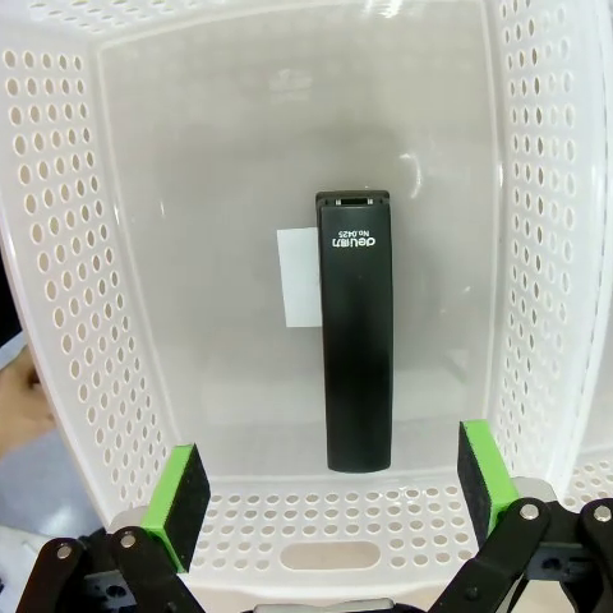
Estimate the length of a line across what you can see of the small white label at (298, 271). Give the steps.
Real size ≈ 4.9 cm
Endpoints: (296, 229), (302, 327)
Apparent size = √((302 - 296)² + (327 - 229)²) = 98 px
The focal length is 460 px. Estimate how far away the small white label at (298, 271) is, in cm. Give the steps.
Depth = focal length × real size / apparent size = 460 × 4.9 / 98 = 23.0 cm
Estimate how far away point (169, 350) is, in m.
0.243
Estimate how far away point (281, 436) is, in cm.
26.0
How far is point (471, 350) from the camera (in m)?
0.229
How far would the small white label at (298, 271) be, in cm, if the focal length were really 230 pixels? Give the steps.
Depth = focal length × real size / apparent size = 230 × 4.9 / 98 = 11.5 cm
